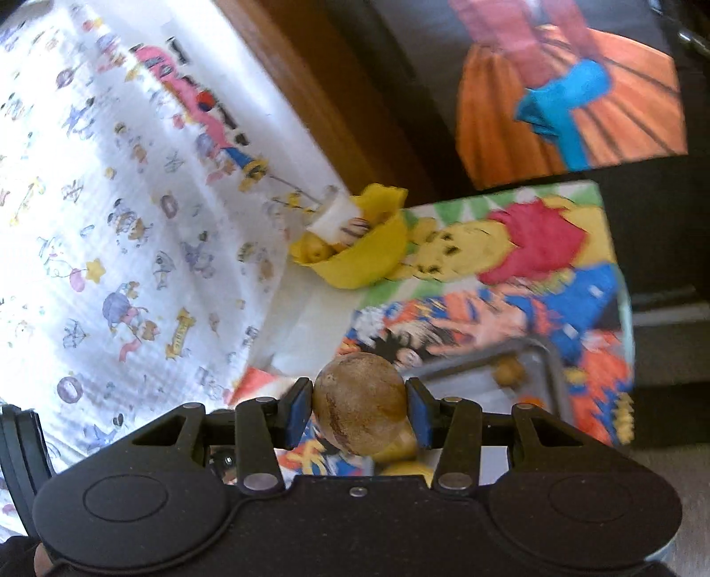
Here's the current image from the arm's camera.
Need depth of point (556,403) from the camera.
9.5 inches
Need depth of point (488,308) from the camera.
14.3 inches
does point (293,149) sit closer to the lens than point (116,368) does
no
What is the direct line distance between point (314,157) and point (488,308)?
17.4 inches
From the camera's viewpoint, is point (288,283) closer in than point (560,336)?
no
